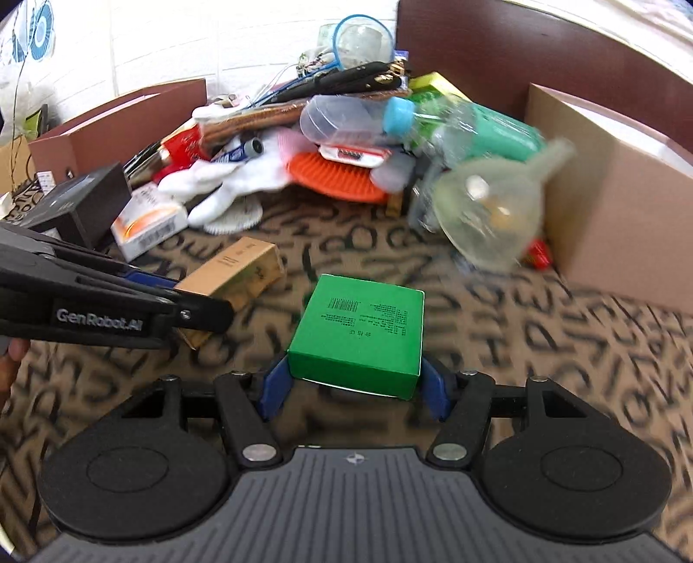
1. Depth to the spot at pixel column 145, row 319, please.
95 mm.
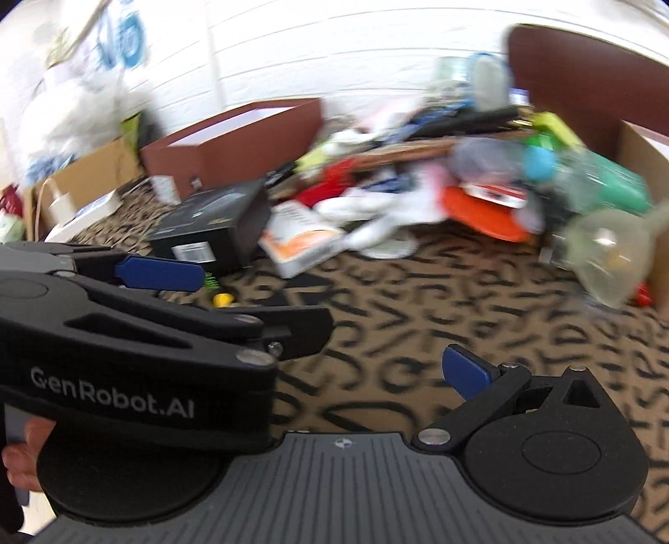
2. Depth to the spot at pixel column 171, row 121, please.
809 mm.
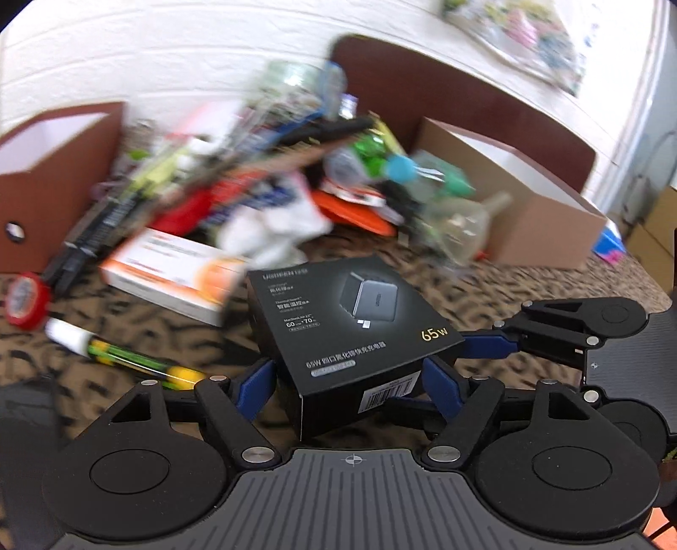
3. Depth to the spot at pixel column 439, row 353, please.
154 mm.
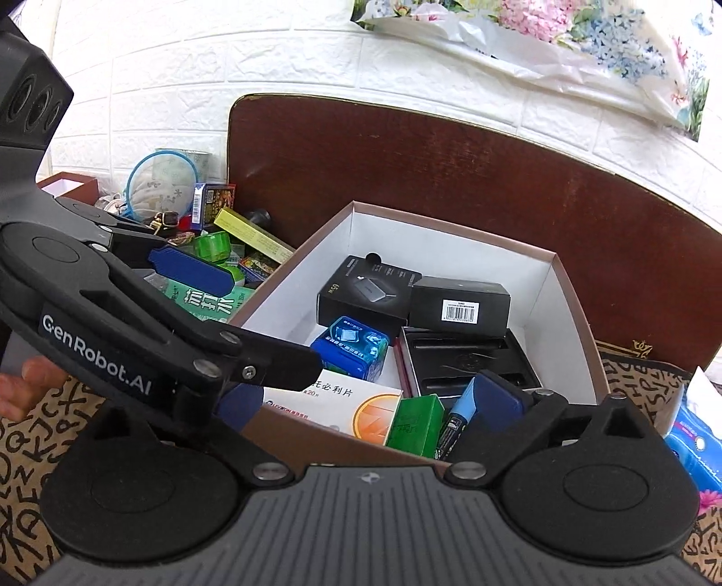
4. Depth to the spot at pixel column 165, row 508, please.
40 mm.
